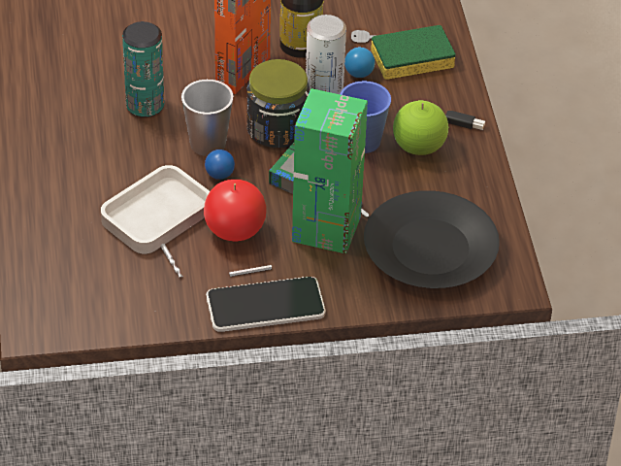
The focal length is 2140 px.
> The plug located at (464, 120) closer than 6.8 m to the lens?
yes
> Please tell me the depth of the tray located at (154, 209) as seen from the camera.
2.82 m
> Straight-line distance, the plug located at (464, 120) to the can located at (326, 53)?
0.22 m
